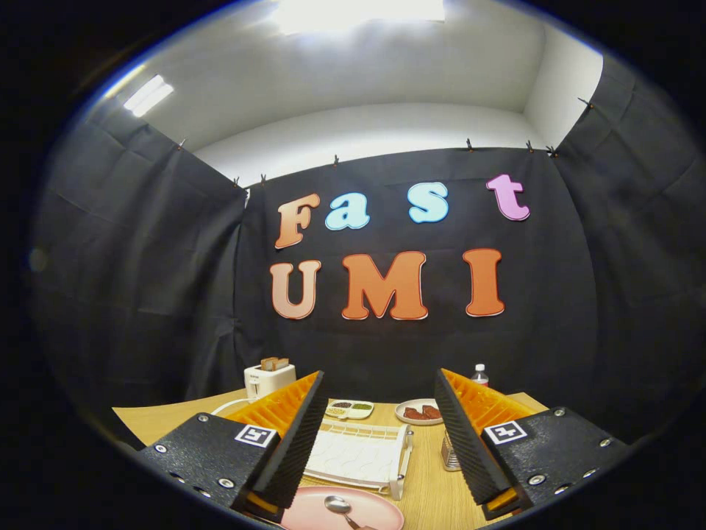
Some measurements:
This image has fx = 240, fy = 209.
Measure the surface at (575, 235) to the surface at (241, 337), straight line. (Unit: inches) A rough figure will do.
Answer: 67 in
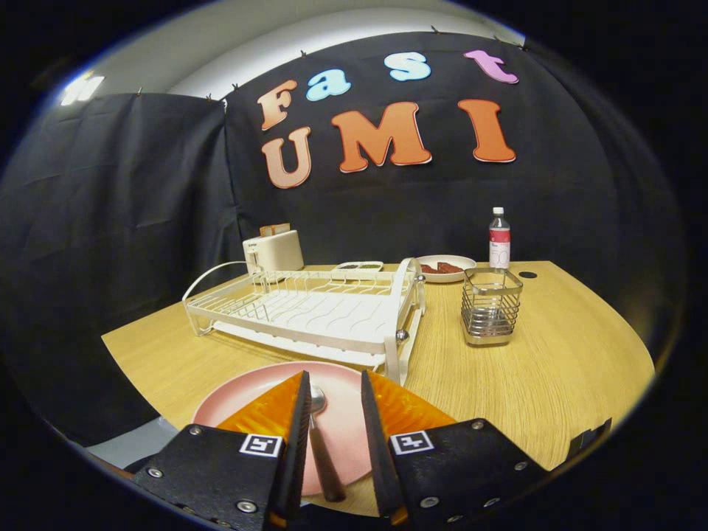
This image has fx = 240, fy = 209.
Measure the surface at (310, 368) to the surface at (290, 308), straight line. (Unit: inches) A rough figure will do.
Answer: 10 in
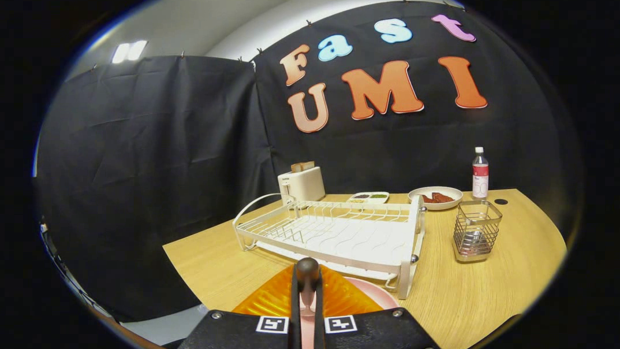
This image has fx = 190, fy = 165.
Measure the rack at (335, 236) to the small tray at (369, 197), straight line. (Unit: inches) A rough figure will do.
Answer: 12 in
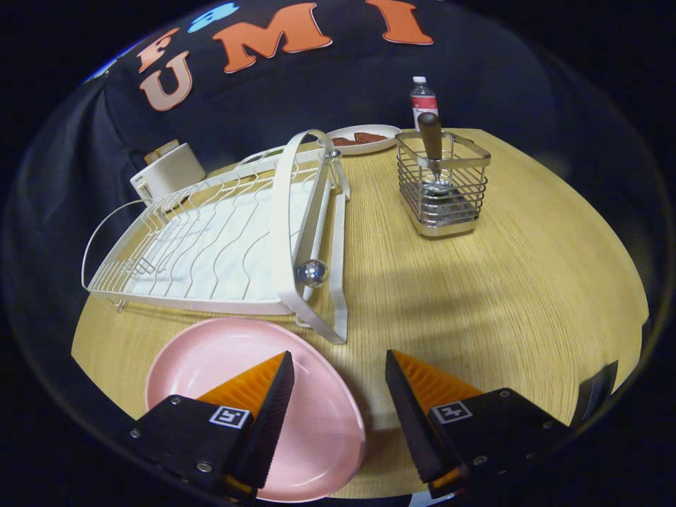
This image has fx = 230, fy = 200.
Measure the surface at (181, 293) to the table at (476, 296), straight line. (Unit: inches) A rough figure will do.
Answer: 13 in
